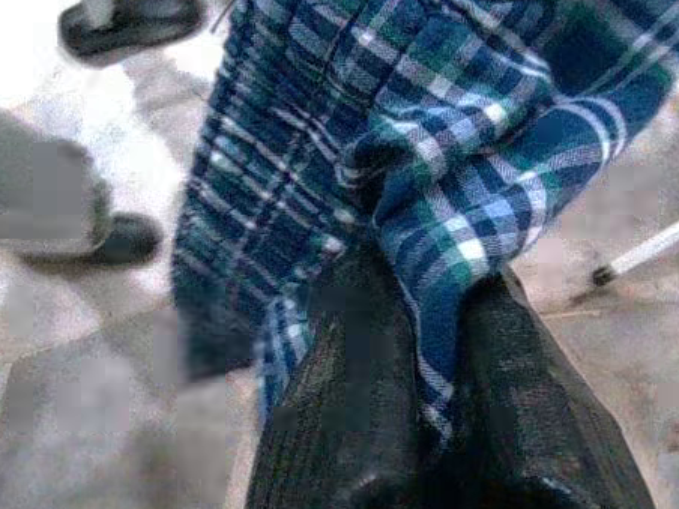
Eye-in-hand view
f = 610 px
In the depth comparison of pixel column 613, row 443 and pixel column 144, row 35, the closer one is pixel column 613, row 443.
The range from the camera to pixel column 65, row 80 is eighty-two centimetres.
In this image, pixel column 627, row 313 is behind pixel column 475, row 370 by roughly eighty-four centimetres.
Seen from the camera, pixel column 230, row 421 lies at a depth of eighty-three centimetres.
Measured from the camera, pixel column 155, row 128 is eighty-two centimetres away.
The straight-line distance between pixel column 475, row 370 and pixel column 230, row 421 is eighty-one centimetres.
